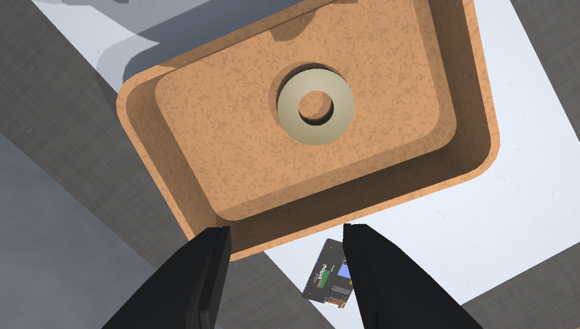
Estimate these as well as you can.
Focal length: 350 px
1. depth check: the spot at pixel column 516, row 319 beyond the spot at pixel column 42, row 308?
no
2. What's the depth to the spot at pixel column 215, row 179, in centimeters?
36.3
3. 29 centimeters — is the bin at column 288, row 183 closer than that to the camera?
no
4. How far does the card at column 330, row 277 lie from the point of view of this shot, in centimeters?
40.9
